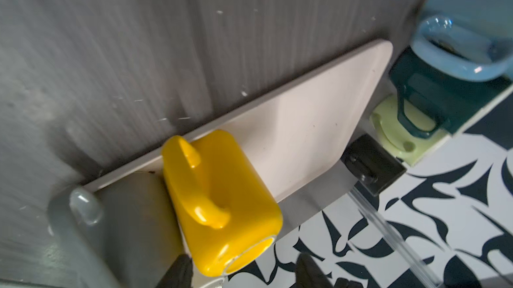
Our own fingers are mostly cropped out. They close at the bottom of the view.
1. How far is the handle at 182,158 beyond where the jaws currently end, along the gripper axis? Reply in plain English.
For the fingertips to be even with the handle at 182,158, the arm must advance 2.5 inches.
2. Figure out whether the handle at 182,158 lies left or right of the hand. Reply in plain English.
To reach the handle at 182,158, the hand has to go left.
